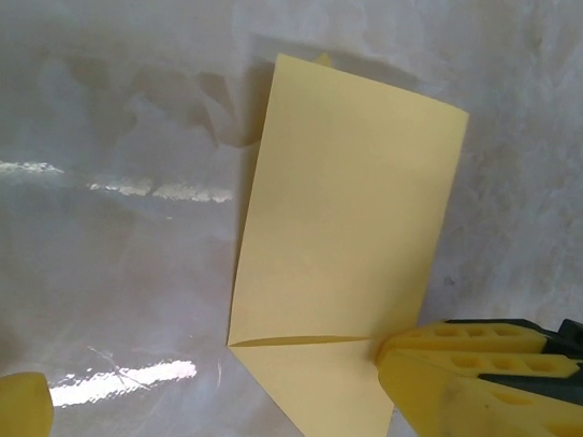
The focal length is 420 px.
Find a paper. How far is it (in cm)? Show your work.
Position in the image: (360, 153)
Edges: (290, 418), (374, 81)
Apparent size = √((374 - 290)² + (418 - 81)²) = 347 px
True size ≈ 13.5 cm
Distance = focal length × true size / apparent size = 420 × 13.5 / 347 = 16.3 cm
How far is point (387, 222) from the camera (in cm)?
17.4
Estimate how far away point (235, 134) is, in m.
0.132
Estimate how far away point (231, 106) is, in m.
0.129
